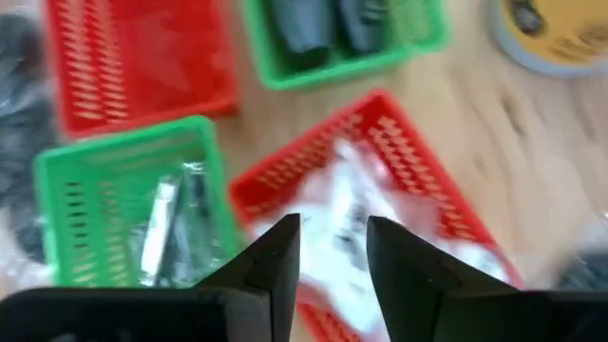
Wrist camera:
- Estimate the distance from the camera to the point at x=81, y=74. (in meters) Round it. Leave out the unit.
= 0.21
- Compute the depth of the point at x=122, y=172 in camera coordinates. (in meters) Round it. Leave out the unit.
= 0.23
- Is it the case that the point at x=243, y=125 lies farther from the camera than the red basket at x=417, y=171?
= Yes.
- Say which is more distant from the camera: the point at x=192, y=92 or the point at x=327, y=152.
= point at x=192, y=92
- Depth reading at the point at x=424, y=42, in meters? Round it. Leave out the unit.
= 0.19
- What's the camera depth reading for the point at x=69, y=268, in meters? Round it. Leave out the unit.
= 0.19
